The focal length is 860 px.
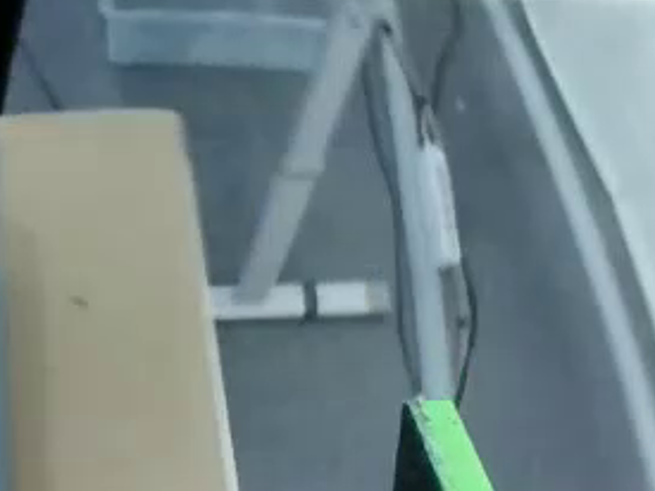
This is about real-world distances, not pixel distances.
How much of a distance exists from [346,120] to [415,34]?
0.32 meters

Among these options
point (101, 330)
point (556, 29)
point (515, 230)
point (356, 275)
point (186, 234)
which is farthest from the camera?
point (556, 29)

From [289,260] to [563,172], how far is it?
65.5cm

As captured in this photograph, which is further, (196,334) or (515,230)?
(515,230)

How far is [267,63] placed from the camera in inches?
69.96

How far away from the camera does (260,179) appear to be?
5.442 ft

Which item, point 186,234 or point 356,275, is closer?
point 186,234

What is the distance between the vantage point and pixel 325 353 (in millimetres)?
1485

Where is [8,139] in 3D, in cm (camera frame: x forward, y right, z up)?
(53.2, -20.4, 6.9)

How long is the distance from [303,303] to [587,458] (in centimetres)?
59.2

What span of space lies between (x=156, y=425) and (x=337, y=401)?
1.00m

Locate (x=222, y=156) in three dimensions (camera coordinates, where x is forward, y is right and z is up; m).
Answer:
(1.666, -0.200, 0.173)

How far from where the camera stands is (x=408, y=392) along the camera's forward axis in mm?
1487

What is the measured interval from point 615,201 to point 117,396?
1.48 m

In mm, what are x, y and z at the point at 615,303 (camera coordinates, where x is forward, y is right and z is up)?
(1676, 578, -114)

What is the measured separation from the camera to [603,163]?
1.77 meters

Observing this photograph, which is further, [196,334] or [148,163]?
[148,163]

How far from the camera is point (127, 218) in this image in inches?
20.58

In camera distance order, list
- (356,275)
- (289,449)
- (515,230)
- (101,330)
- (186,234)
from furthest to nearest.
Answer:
(515,230)
(356,275)
(289,449)
(186,234)
(101,330)

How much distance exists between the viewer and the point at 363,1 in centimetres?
85.1

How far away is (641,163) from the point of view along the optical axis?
1636 millimetres

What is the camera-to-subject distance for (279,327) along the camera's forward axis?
148.8cm

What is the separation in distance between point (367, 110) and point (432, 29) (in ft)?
1.01
